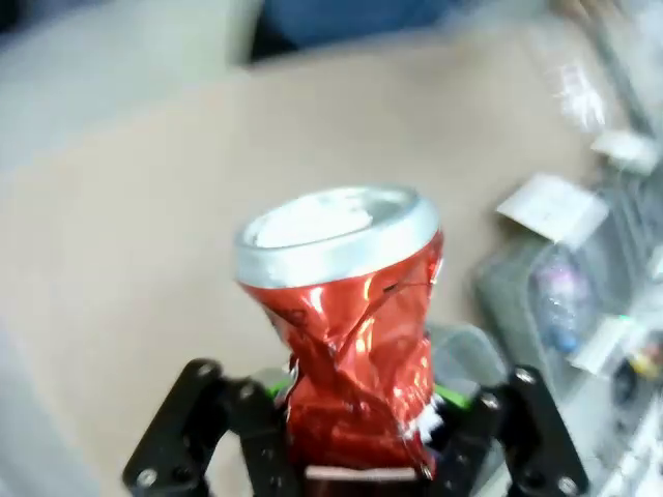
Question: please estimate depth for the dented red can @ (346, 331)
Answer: The depth of the dented red can @ (346, 331) is 8.6 centimeters.

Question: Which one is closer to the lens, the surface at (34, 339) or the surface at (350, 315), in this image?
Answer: The nearer to the camera, of the surface at (34, 339) and the surface at (350, 315), is the surface at (350, 315).

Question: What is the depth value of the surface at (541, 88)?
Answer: The z-distance from the camera to the surface at (541, 88) is 59.3 centimeters.

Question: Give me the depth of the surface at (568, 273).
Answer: The camera is separated from the surface at (568, 273) by 47.6 centimeters.

